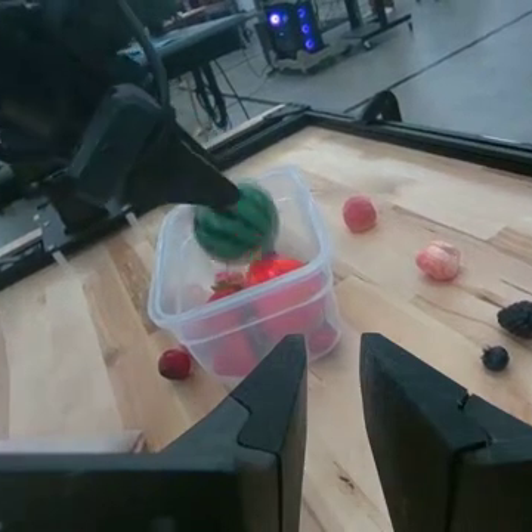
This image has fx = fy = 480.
- Rotate this picture by 180°. Which side is the dark berry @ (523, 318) on relative to the dark round fruit @ (234, 229), right or left?
= left
- A curtain drawn sideways across the camera's view hides the dark round fruit @ (234, 229) sooner than the dark berry. Was it drawn from the right or left?
= left
- Taking the top-left corner as the origin, which would have the maximum y pixel coordinate, the dark berry or the dark round fruit @ (234, 229)?
= the dark berry
- After a quarter turn clockwise of the image, which of the dark berry or the dark round fruit @ (234, 229) lies closer to the left edge?
= the dark berry
